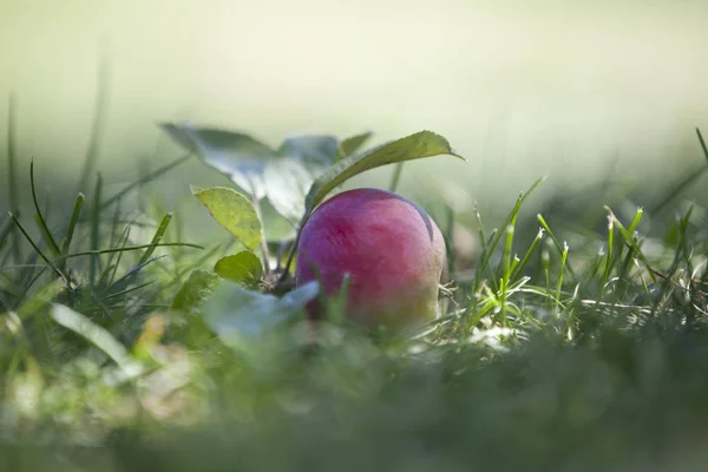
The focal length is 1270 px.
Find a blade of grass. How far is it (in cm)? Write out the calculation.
Position in the image: (13, 174)
Edges: (11, 94), (15, 263)
Span in pixels = √((15 - 11)² + (263 - 94)²) = 169 px
True span ≈ 8.6 cm
Distance = focal length × true span / span in pixels = 1270 × 8.6 / 169 = 64.6 cm
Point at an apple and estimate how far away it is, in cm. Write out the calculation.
Position in the image: (374, 257)
Edges: (310, 216), (438, 305)
Span in pixels = √((438 - 310)² + (305 - 216)²) = 156 px
True span ≈ 6.8 cm
Distance = focal length × true span / span in pixels = 1270 × 6.8 / 156 = 55.4 cm
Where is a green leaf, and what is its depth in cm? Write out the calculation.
Position in the image: (377, 161)
Edges: (307, 195), (443, 137)
Span in pixels = √((443 - 307)² + (195 - 137)²) = 148 px
True span ≈ 6.6 cm
Distance = focal length × true span / span in pixels = 1270 × 6.6 / 148 = 56.6 cm
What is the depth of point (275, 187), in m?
0.638
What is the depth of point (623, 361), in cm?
49.5
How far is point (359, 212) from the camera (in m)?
0.560
